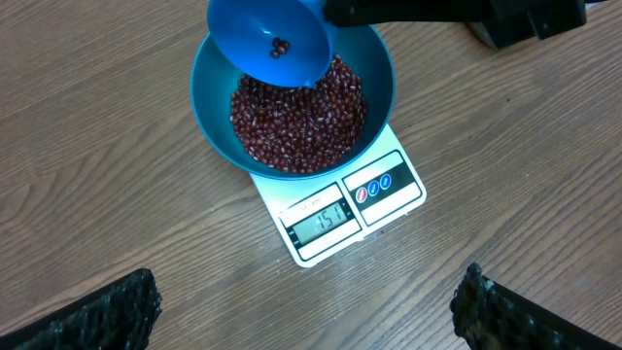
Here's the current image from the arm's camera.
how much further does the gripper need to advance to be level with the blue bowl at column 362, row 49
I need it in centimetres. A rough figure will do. 25
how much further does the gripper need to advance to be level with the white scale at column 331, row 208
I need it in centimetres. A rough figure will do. 20
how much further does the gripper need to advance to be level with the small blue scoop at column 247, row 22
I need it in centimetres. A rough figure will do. 17
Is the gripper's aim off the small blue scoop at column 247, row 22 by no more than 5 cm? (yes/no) no
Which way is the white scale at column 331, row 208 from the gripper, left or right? right
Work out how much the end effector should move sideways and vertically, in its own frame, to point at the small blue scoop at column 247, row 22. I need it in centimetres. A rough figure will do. left 4 and up 7
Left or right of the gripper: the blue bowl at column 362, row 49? right
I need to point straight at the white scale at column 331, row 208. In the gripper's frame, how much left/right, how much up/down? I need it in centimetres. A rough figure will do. right 2 and down 10
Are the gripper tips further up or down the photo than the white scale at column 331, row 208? down
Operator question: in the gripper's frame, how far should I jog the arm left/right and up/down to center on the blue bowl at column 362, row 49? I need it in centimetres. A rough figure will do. right 5 and up 5
